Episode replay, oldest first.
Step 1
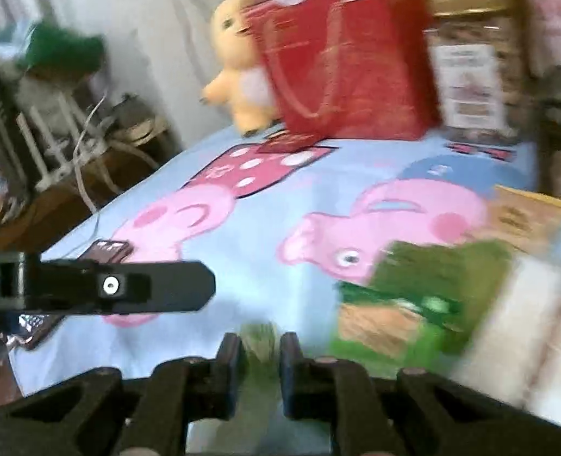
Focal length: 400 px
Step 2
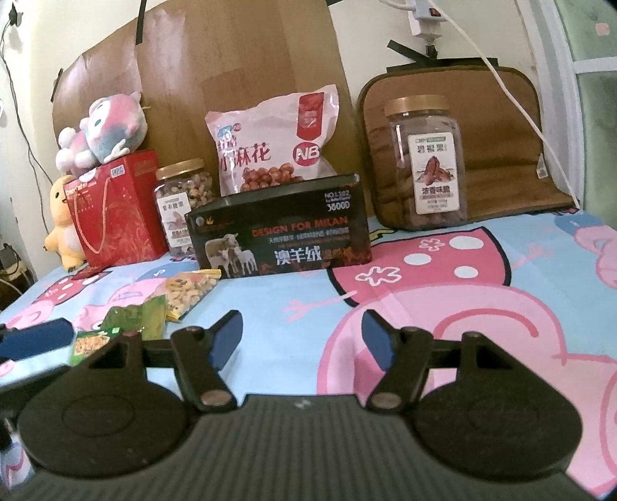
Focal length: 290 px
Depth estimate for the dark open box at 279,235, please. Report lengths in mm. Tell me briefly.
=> Looks like 298 mm.
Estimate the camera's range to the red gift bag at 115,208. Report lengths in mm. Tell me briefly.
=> Maybe 438 mm.
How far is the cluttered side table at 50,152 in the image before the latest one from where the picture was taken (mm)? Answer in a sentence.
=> I'd estimate 737 mm.
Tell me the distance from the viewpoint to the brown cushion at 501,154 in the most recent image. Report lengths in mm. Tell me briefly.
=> Approximately 411 mm.
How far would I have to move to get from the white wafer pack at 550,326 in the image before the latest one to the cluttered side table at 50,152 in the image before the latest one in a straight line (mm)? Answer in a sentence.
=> The distance is about 863 mm.
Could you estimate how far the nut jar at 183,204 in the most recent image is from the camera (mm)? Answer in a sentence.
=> I'd say 428 mm.
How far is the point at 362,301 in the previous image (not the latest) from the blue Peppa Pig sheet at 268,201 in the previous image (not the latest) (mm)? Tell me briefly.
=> 219 mm
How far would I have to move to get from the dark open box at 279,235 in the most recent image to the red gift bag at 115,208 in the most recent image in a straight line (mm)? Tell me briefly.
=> Best guess: 348 mm.
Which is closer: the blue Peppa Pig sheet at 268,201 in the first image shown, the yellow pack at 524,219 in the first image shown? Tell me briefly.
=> The yellow pack, it seems.
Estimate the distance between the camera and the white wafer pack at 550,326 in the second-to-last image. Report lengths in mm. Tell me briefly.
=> About 144 mm.
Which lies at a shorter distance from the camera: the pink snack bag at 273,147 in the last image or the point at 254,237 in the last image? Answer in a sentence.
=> The point at 254,237 in the last image is the nearer one.
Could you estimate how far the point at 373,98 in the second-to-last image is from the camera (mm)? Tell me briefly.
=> 442 mm or so.
